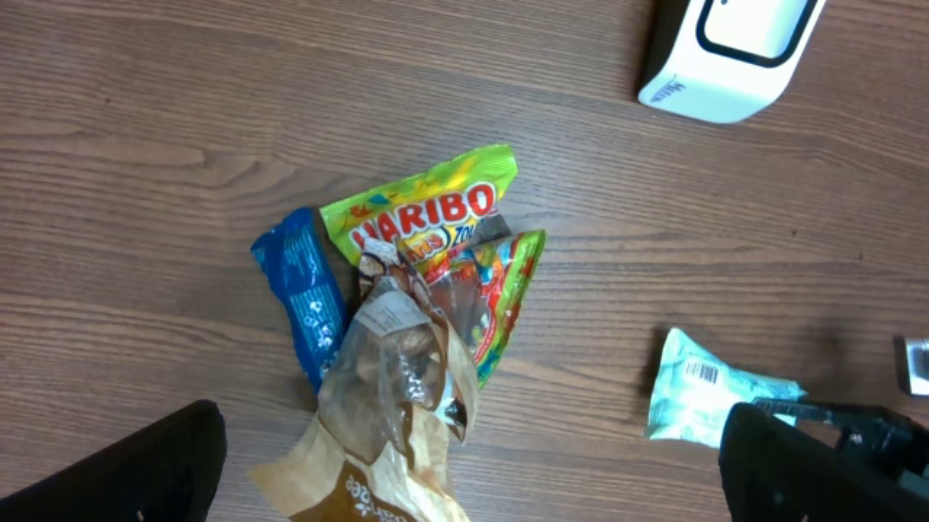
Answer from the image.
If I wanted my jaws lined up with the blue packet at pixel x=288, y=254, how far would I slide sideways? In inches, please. Left: 4.5 in
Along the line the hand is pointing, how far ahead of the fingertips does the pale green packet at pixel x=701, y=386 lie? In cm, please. 21.6 cm
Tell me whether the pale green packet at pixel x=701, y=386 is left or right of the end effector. Right
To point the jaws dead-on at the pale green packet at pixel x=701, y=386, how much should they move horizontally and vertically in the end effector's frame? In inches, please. Right: 7.2 in and down: 6.9 in
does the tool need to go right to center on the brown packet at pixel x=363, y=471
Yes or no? No
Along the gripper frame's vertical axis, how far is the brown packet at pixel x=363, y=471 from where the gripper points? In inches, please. Down: 6.1 in
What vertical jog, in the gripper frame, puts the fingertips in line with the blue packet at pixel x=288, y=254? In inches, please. Down: 2.2 in
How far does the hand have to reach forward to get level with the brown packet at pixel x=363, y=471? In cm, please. 11.9 cm
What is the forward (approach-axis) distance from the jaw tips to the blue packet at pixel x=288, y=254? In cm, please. 20.3 cm
